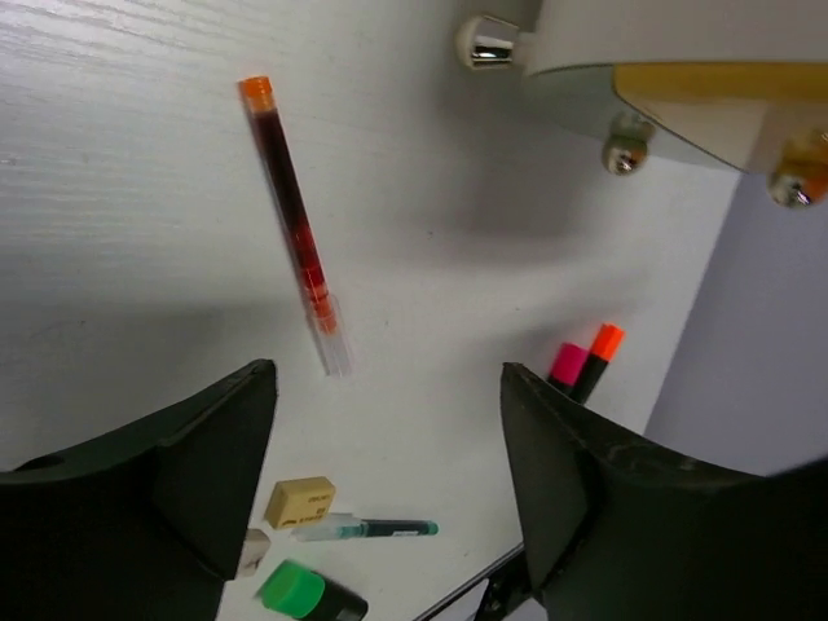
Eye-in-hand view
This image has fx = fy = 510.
The gripper must shift which way to line up with the tan eraser at x=300, y=501, left or right? Answer in JSON. -> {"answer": "left"}
distance from fingertips to the small knob at x=484, y=39? I need it in inches. Answer in JSON. -> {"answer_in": 6.4}
How far in the gripper's pointing direction does the tan eraser at x=300, y=501 lie beyond the fingertips? I need it in inches. Answer in JSON. -> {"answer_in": 0.4}
